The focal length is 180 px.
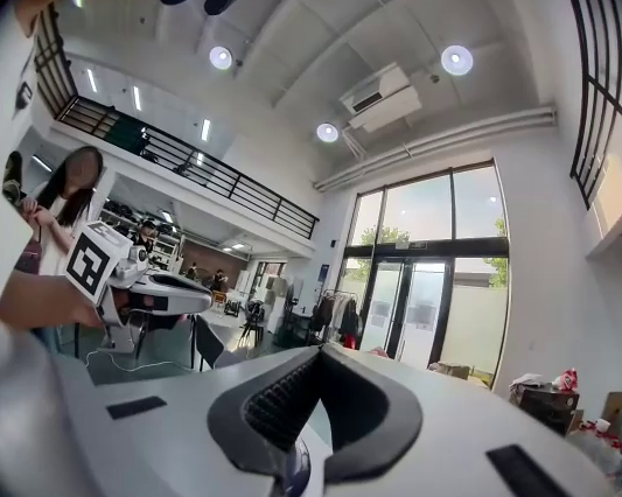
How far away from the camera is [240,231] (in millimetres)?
5248

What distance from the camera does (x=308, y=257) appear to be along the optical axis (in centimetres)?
535.2

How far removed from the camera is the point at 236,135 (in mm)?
4720

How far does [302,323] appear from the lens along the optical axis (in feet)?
14.068

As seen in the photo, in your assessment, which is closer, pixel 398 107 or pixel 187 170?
pixel 398 107

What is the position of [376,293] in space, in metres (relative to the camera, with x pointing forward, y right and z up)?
(3.497, 1.378, -0.943)

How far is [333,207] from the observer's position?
545.5cm

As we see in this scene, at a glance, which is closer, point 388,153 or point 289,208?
point 388,153

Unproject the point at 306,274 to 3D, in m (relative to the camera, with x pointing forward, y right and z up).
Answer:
(5.205, -0.142, -0.778)

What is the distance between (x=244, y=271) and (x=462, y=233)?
7.642 meters

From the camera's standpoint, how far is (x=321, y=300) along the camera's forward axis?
4067mm

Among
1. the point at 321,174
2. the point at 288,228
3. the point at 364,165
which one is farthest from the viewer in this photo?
the point at 321,174

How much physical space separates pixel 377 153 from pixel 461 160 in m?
2.191

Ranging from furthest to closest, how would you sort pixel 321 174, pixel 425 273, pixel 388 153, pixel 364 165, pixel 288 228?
pixel 321 174 → pixel 288 228 → pixel 364 165 → pixel 388 153 → pixel 425 273

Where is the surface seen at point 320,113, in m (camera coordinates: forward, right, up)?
(4.411, 0.213, 3.837)

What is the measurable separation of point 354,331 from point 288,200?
13.376ft

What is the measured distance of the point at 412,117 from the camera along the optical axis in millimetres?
3468

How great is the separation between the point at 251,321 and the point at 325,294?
1.839 meters

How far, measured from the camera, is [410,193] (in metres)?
3.766

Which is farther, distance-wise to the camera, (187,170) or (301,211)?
(301,211)

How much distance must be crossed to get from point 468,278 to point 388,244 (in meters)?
1.758

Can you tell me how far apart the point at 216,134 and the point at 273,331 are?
6331 mm

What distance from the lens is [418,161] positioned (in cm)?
346.0
